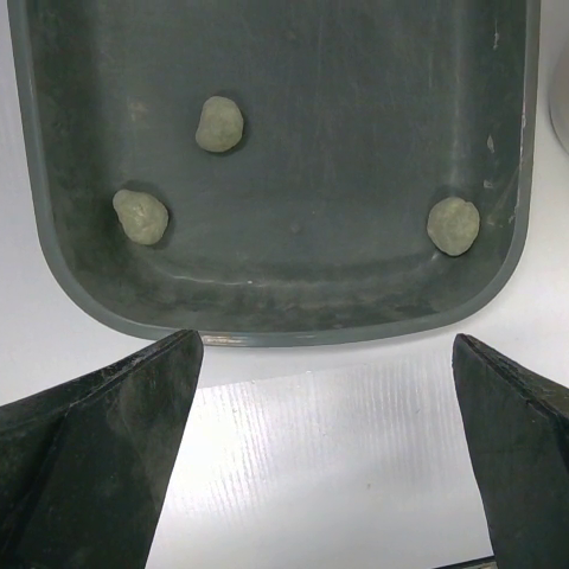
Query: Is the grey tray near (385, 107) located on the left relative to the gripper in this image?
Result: No.
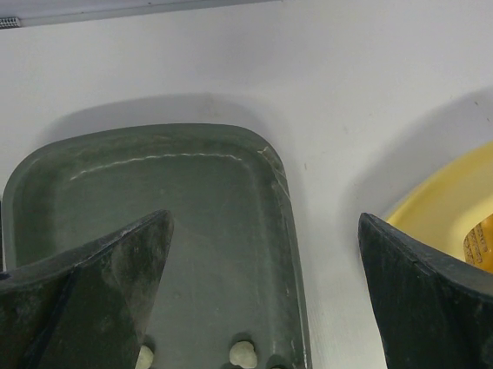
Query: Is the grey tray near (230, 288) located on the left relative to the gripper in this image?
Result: Yes.
